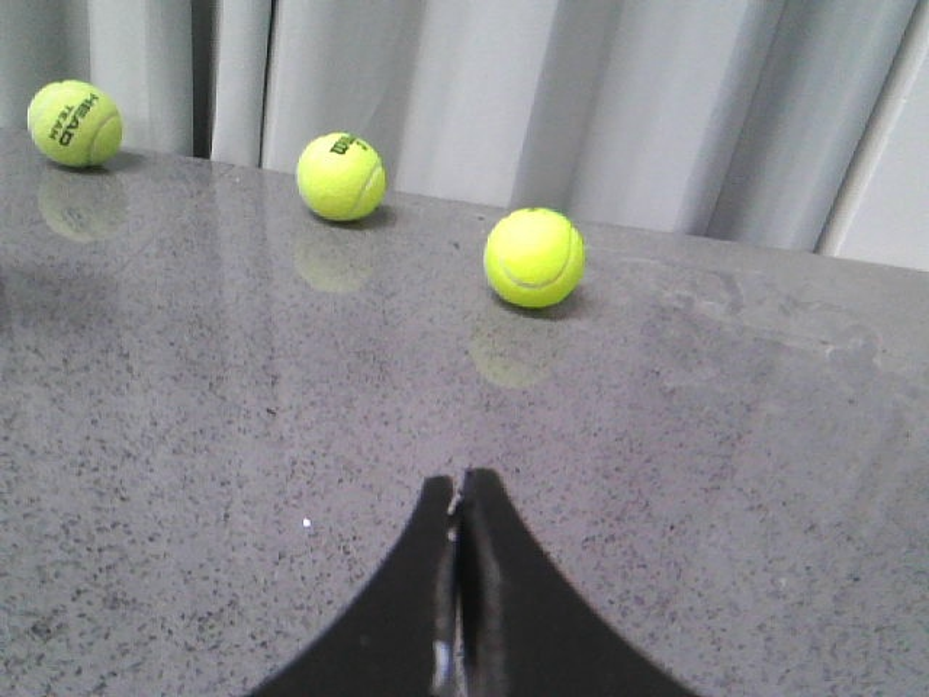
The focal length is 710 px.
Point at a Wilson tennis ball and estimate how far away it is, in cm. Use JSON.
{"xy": [340, 170], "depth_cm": 53.5}
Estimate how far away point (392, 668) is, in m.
0.064
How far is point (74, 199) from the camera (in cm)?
52.4
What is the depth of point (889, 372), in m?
0.484
